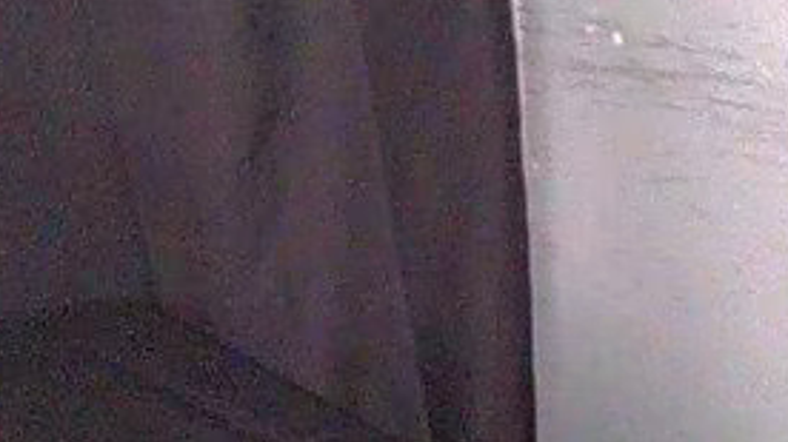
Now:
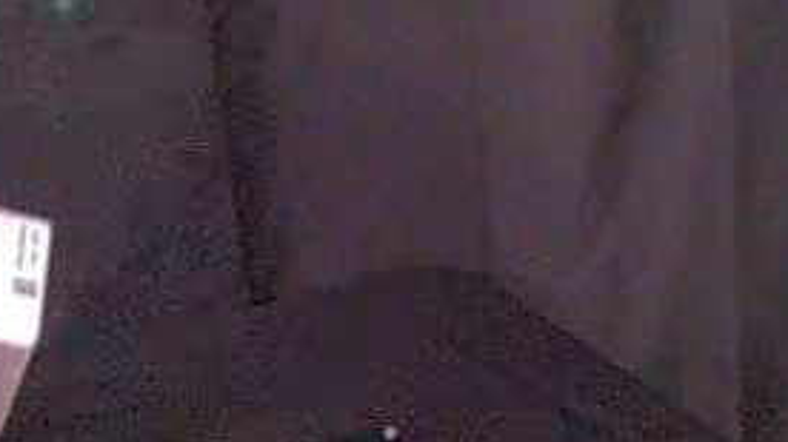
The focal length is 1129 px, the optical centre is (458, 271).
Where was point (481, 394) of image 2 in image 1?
[131, 414]
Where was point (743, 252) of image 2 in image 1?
[405, 247]
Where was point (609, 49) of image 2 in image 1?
[242, 62]
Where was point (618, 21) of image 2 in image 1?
[247, 33]
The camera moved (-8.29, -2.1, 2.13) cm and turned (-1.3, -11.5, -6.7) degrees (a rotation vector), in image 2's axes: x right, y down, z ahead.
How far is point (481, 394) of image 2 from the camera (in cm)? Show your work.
Match in image 1: (131, 414)
Lens distortion: small
With the camera's turn undone = (131, 414) rotated by (1.3, 11.5, 6.7) degrees = (354, 359)
Parallax in x = 354 - 481 = -127 px
Pixels from centre = 354 - 458 = -104 px
Depth = (focal length * move right - pixels from centre * move ahead) / parallax = (1129 * (-8.29) - (-104) * 2.13) / (-127) = (-9359.41 - (-221.52)) / (-127) = -9137.89 / (-127) = 72.0 cm
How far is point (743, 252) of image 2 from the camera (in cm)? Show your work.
Match in image 1: (405, 247)
Lens distortion: small
With the camera's turn undone = (405, 247) rotated by (1.3, 11.5, 6.7) degrees = (637, 228)
Parallax in x = 637 - 743 = -106 px
Pixels from centre = 637 - 458 = 179 px
Depth = (focal length * move right - pixels from centre * move ahead) / parallax = (1129 * (-8.29) - 179 * 2.13) / (-106) = (-9359.41 - 381.27) / (-106) = -9740.68 / (-106) = 91.9 cm
